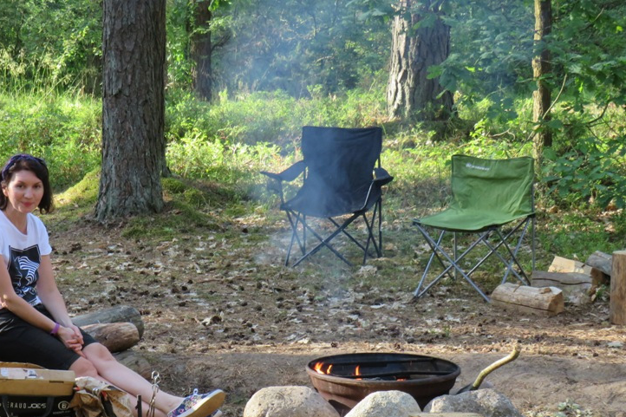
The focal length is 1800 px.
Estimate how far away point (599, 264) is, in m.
14.680
